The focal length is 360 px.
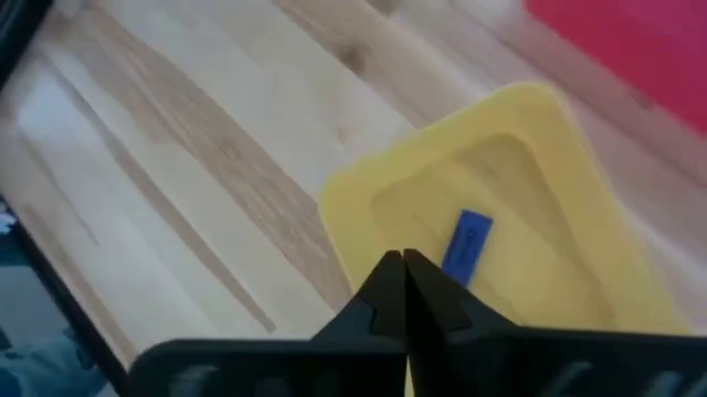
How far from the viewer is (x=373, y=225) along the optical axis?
245 millimetres

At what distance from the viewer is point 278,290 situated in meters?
0.267

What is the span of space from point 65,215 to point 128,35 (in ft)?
0.585

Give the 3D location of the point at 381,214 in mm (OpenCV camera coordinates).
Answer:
(15, 9, 243)

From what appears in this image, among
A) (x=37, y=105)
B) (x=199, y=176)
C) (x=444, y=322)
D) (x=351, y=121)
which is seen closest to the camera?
(x=444, y=322)

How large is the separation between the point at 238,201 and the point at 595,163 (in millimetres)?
243

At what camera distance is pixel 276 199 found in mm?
268

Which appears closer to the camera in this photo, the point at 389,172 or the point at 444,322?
the point at 444,322

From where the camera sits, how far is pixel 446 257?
0.744 feet

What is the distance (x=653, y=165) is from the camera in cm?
19.6

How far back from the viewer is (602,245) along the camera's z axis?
20.3 cm

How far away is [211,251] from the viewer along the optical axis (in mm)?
286

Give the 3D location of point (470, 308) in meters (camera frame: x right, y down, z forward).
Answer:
(0.021, 0.020, 0.067)

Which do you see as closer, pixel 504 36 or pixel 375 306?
pixel 375 306

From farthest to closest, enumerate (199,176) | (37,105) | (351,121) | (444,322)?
(37,105), (199,176), (351,121), (444,322)

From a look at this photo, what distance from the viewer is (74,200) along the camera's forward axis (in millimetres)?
333

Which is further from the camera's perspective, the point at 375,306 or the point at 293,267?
the point at 293,267

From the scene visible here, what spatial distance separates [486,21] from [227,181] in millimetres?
215

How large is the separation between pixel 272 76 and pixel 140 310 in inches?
9.06

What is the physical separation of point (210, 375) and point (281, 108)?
0.819 feet

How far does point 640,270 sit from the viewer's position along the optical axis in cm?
19.8

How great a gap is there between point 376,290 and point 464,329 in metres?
0.019

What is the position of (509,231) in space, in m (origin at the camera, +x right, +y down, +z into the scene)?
(0.092, 0.018, 0.218)
